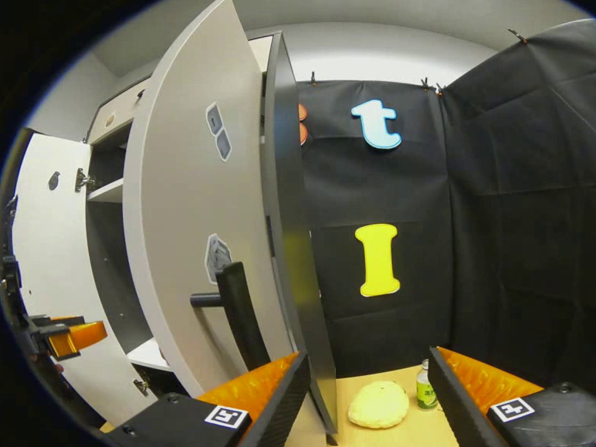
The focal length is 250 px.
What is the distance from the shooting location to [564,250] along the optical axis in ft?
1.18

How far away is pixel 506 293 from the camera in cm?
57.9

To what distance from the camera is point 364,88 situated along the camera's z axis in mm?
955

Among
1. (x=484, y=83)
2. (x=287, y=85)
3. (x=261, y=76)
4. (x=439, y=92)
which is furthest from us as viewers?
(x=439, y=92)

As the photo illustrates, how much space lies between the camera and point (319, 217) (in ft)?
3.06

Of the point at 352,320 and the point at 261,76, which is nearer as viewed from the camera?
the point at 261,76

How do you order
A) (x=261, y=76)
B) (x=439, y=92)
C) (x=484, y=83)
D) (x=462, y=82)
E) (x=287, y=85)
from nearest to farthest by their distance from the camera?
(x=261, y=76) < (x=287, y=85) < (x=484, y=83) < (x=462, y=82) < (x=439, y=92)

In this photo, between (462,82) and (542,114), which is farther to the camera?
(462,82)

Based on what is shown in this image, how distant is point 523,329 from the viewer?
477 millimetres

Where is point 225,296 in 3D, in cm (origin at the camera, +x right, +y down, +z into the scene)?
(-4.5, 4.8, 13.8)

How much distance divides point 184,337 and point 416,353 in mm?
1118

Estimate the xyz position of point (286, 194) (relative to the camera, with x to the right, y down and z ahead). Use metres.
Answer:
(-0.021, -0.053, 0.402)

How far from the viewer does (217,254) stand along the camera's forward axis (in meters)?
0.20

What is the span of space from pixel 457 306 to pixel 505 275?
31.9 centimetres

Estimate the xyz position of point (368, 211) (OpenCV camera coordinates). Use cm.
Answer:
(27.1, -5.3, 92.3)

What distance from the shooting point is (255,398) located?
3.25 inches

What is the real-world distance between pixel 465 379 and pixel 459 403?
18 mm

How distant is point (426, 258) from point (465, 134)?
2.025ft

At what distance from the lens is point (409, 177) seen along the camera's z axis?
91.1 cm

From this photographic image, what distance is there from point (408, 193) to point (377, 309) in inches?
21.99

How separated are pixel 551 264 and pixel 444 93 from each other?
96.2 centimetres

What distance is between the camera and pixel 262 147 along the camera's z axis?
0.35 m

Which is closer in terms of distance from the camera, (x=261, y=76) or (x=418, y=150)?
(x=261, y=76)
